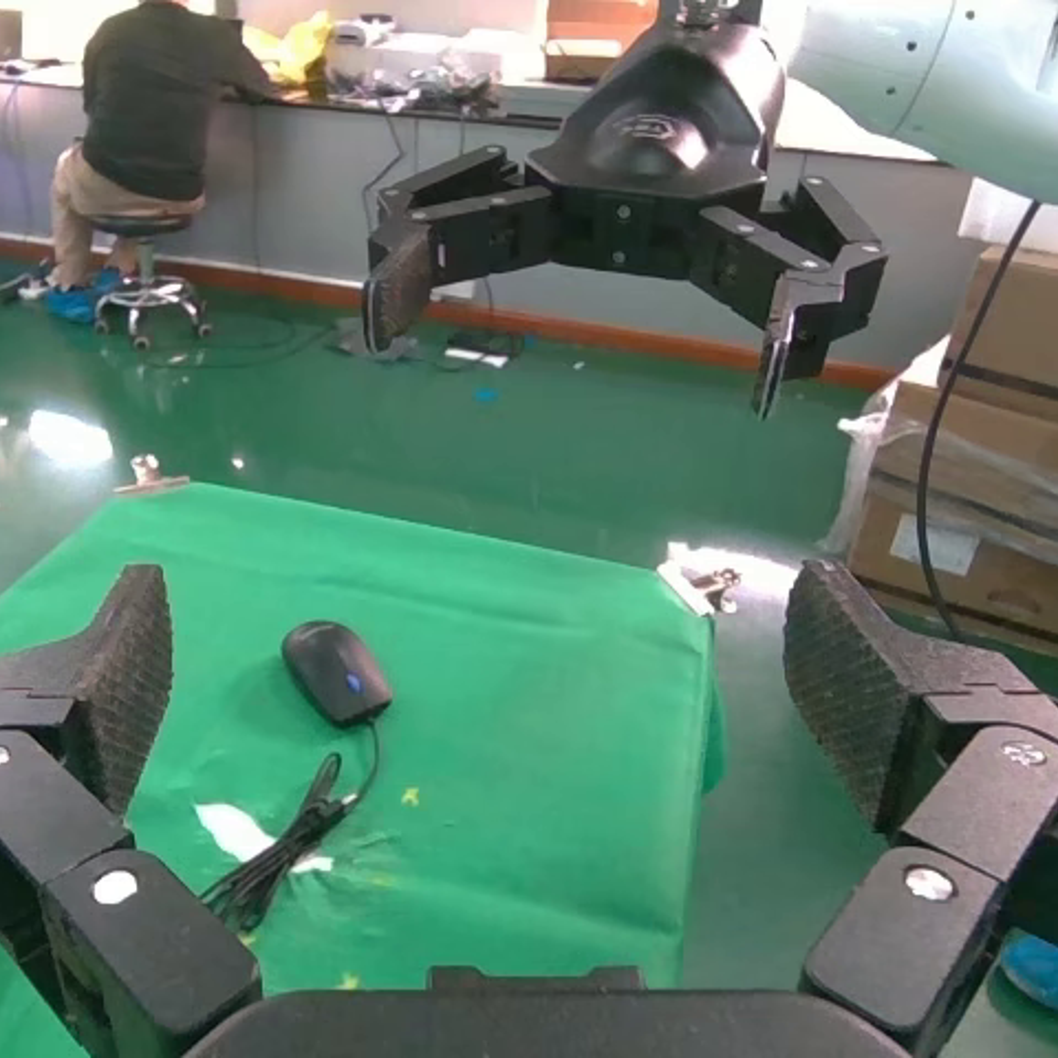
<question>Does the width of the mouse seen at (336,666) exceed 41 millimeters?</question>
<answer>yes</answer>
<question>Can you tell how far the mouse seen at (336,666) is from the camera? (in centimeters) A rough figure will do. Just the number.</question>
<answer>73</answer>
